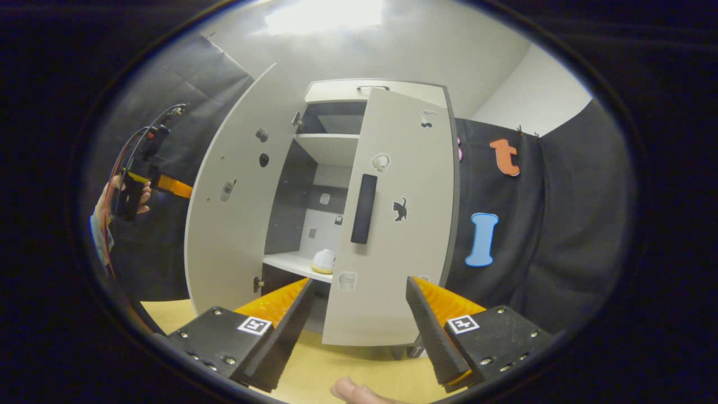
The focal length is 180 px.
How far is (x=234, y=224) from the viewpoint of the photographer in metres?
0.328

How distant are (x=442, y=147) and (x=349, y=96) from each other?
37.4 cm

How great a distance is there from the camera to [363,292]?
0.324 m

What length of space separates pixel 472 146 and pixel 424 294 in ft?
3.548

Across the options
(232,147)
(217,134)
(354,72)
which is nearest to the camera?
(217,134)

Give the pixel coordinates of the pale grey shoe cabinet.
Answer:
[369, 92]

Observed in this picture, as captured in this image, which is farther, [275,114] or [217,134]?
[275,114]

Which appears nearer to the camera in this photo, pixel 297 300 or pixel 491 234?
pixel 297 300

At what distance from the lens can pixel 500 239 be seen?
739 mm

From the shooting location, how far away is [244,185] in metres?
0.344

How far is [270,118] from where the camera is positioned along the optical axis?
1.221 ft

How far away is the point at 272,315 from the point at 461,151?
1101 millimetres

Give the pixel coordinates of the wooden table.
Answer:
[168, 311]

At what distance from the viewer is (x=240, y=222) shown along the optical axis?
349 millimetres

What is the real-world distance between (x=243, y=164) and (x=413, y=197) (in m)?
0.384

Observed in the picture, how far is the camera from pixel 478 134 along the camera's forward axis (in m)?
0.861

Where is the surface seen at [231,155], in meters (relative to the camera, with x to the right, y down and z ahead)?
(-0.260, -0.117, 0.285)

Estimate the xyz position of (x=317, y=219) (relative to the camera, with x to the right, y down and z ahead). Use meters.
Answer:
(-0.178, 0.064, 0.747)

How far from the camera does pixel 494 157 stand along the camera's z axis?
814 millimetres

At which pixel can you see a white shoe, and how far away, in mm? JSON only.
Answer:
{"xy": [324, 261], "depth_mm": 438}
